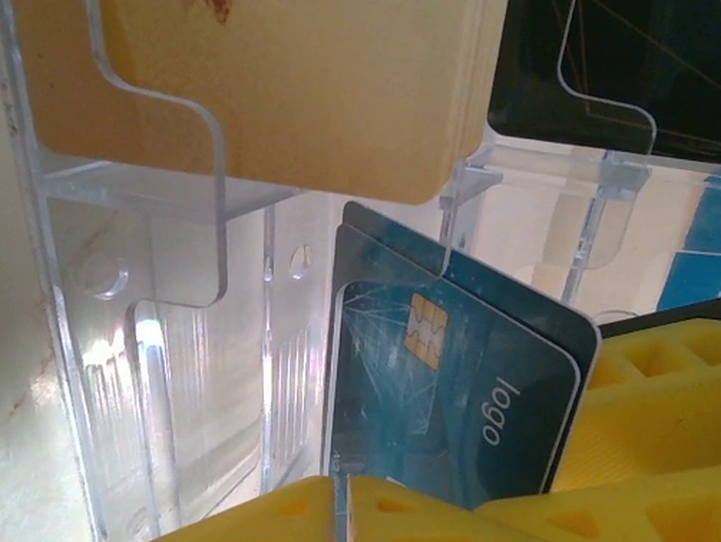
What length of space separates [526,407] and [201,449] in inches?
3.33

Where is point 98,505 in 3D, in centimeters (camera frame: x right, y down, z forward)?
(-5.2, 4.6, 10.6)

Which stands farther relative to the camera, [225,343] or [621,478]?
[225,343]

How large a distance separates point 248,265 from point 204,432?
4.2 centimetres

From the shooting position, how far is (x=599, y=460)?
3.94 inches

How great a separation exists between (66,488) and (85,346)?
0.028m

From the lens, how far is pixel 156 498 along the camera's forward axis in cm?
12.3

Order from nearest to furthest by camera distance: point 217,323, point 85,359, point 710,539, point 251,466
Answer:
point 710,539, point 85,359, point 217,323, point 251,466

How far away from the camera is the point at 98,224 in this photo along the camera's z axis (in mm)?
88

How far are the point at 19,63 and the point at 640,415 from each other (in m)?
0.109

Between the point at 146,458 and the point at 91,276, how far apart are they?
0.153 ft

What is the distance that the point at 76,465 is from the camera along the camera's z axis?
0.098 m

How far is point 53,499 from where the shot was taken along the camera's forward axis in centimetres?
9.5

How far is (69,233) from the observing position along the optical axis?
0.084 m

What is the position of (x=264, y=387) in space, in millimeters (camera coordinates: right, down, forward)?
(-27, 32, 154)

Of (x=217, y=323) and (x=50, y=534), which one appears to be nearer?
(x=50, y=534)

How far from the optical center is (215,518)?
7.3 centimetres

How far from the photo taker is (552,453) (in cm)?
8.1

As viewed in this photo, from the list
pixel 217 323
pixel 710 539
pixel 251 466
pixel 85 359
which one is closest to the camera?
pixel 710 539

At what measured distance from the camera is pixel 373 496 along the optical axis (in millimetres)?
79

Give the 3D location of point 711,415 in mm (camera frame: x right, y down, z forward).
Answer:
(61, 25, 99)

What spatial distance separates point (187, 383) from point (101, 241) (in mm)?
44
